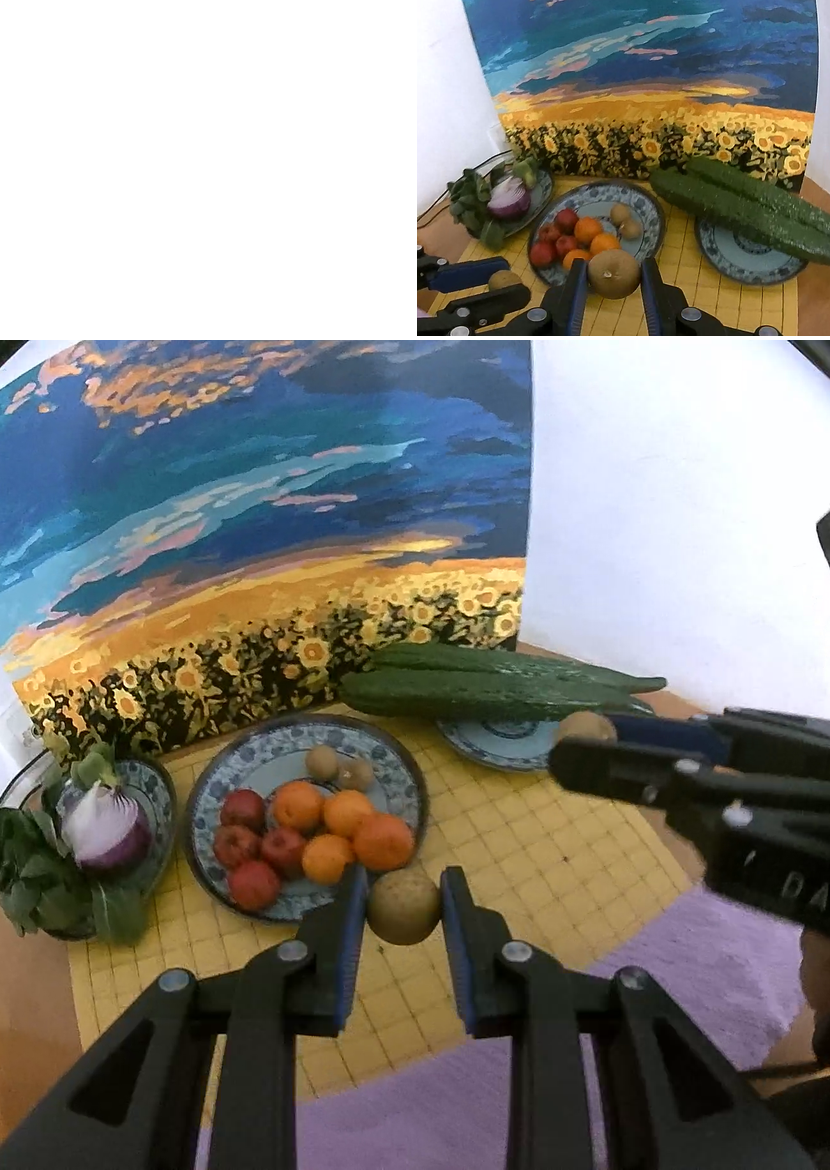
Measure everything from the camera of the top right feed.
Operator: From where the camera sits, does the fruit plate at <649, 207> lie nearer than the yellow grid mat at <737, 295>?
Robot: No.
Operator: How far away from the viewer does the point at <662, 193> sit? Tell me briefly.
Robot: About 300 mm from the camera.
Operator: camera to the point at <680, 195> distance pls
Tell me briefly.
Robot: Estimated at 280 mm.
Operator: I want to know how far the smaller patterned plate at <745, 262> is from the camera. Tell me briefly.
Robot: 239 mm, roughly.
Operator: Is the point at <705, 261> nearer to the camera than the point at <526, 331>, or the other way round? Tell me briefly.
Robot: The point at <526, 331>, by the look of it.
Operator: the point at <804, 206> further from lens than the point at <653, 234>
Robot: No.
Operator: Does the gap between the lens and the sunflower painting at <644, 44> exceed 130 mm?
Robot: Yes.
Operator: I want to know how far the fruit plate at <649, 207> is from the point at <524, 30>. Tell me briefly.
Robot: ~309 mm
